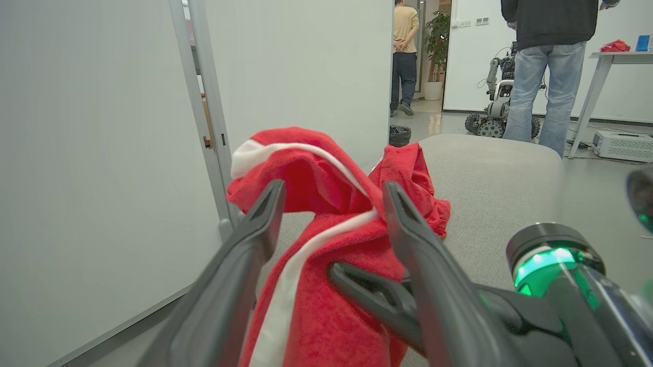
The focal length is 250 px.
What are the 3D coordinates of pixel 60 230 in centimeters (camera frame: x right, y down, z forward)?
(-56.3, 12.0, 50.1)

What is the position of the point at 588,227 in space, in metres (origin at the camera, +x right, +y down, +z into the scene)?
(1.237, 0.249, 1.121)

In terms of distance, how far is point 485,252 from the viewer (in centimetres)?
40.2

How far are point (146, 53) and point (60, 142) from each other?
0.848 ft

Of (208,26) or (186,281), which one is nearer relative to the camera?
(208,26)

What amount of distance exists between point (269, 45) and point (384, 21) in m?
0.741

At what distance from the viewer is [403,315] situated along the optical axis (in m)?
0.079

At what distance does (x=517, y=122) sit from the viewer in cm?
145.4

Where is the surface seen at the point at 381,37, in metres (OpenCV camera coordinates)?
(0.278, -0.685, 1.243)

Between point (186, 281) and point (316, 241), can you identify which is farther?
point (186, 281)

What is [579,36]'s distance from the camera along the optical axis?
1.141 m

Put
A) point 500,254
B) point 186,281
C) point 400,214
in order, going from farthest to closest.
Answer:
point 186,281, point 500,254, point 400,214

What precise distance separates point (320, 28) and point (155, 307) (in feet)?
3.470

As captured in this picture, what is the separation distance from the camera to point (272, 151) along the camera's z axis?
0.419 ft

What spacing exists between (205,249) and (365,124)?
2.985ft

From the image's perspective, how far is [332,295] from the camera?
3.74 inches

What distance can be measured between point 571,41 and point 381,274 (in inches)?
68.58

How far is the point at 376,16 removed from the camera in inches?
46.29

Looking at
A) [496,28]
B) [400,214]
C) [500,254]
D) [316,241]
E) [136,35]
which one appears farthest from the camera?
[496,28]

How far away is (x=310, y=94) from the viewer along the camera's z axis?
3.153ft

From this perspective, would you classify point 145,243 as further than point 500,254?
Yes

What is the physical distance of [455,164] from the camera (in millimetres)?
766

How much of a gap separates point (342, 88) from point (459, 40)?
125.39 inches
